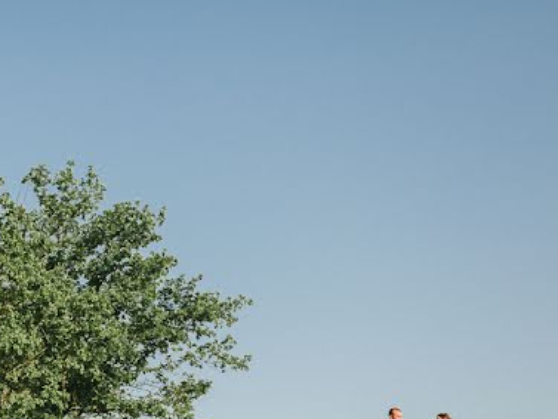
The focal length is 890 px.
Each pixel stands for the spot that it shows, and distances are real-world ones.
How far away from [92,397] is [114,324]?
4165 mm

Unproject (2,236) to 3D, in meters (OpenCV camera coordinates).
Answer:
(-12.61, 1.17, 39.24)

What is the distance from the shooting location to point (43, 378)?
36515mm

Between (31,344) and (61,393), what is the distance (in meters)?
3.07

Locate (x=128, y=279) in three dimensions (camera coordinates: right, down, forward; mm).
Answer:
(-7494, 3444, 43392)

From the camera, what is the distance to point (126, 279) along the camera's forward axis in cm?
4341

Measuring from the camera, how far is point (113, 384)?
41362mm

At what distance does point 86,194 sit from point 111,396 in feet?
34.4

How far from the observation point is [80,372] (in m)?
37.8

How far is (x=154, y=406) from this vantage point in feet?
140

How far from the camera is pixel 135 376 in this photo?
140 feet

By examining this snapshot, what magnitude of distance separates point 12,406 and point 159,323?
9.68m

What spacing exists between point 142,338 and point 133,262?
3.95 meters

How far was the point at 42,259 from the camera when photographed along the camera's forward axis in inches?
1546

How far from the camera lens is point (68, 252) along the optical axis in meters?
42.8

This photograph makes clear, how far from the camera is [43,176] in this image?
145 feet

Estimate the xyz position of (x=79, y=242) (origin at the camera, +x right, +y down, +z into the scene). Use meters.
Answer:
(-10.00, 1.61, 43.59)
